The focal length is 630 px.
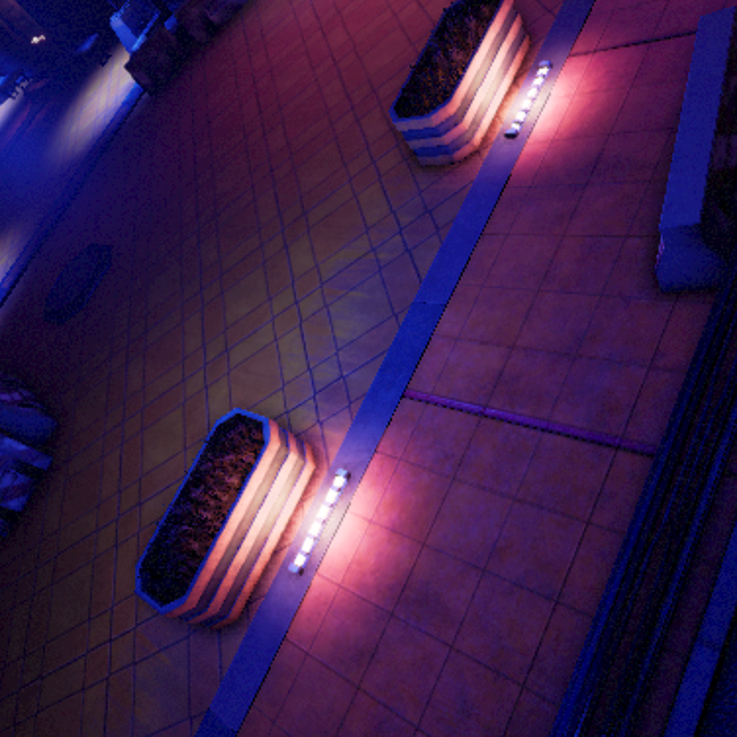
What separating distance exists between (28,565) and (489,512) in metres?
7.59

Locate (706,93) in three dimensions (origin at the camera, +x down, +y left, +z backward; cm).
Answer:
(-236, -294, -554)

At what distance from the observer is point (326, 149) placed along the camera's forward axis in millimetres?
10665

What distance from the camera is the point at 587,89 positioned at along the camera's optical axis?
780 cm

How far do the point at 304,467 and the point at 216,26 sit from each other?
14.2 meters

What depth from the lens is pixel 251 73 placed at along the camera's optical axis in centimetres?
1417

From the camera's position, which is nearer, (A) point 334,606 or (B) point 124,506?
(A) point 334,606

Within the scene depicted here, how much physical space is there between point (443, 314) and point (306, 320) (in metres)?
2.21

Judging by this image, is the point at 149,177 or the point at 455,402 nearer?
the point at 455,402

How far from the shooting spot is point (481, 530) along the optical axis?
220 inches

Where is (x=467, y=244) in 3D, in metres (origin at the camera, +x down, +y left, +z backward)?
(-1.45, -1.20, -7.58)

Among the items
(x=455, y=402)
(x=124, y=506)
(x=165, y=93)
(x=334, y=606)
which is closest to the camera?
(x=334, y=606)

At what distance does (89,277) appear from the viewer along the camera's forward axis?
1346 centimetres

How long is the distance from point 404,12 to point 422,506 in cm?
930

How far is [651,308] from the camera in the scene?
18.9 feet

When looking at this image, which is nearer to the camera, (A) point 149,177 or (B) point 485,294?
(B) point 485,294

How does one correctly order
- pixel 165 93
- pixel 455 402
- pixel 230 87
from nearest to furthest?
pixel 455 402, pixel 230 87, pixel 165 93

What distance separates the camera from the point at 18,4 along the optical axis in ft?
74.0

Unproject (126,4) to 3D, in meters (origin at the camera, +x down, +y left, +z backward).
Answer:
(-10.53, 7.03, -19.47)

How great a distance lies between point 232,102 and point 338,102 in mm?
3781

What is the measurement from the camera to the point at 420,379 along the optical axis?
6941 millimetres

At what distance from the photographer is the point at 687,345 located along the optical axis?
539 centimetres

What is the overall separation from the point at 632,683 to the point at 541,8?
879cm
